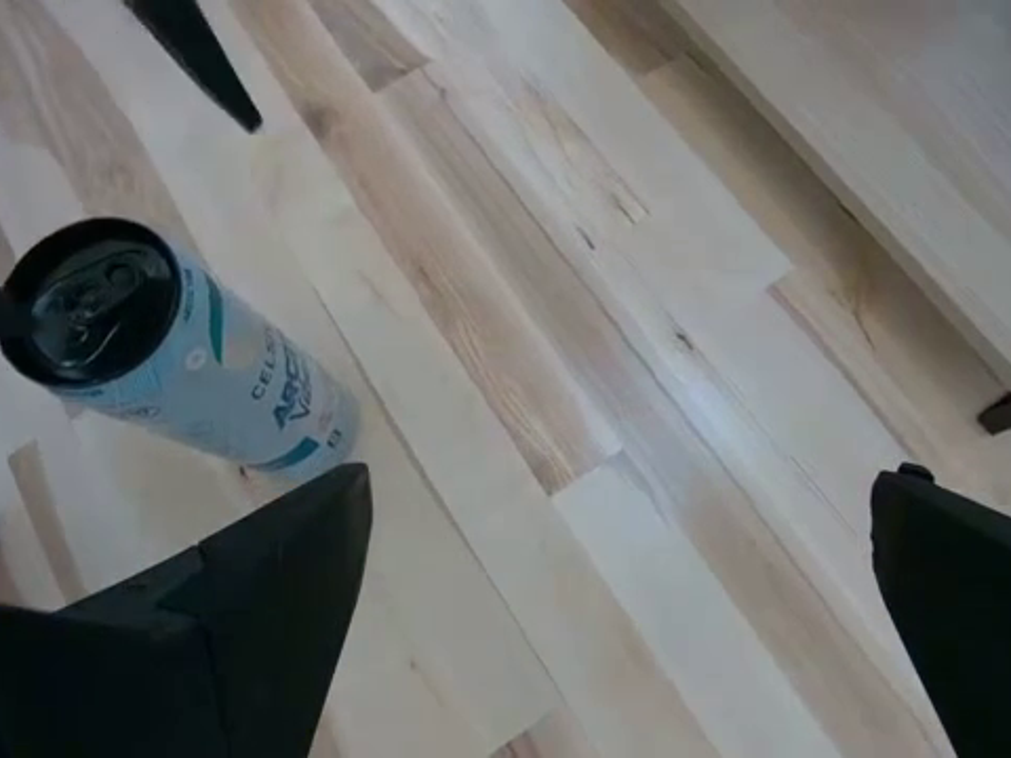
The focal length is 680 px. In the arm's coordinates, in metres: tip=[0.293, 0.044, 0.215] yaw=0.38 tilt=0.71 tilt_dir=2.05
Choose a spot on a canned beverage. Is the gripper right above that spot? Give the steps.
Canned beverage: at (148, 348)
Where the gripper would land: (628, 586)
Error right in the picture ~ -0.132 m
Error up in the picture ~ 0.054 m
Picture right, in the arm's axes = (cos(yaw), sin(yaw)) = (cos(0.38), sin(0.38)) = (0.929, 0.371)
Picture up, in the arm's axes = (-sin(yaw), cos(yaw)) = (-0.371, 0.929)
Move = error right * picture right + error up * picture up = -0.132 * (0.929, 0.371) + 0.054 * (-0.371, 0.929) = (-0.143, 0.001) m
Goal = tip + move = (0.293, 0.044) + (-0.143, 0.001) = (0.150, 0.045) m
Distance to move = sqrt((-0.143)**2 + 0.001**2) = 0.143 m
Lined up (within 0.02 m)? 0.143 >= 0.02, so no
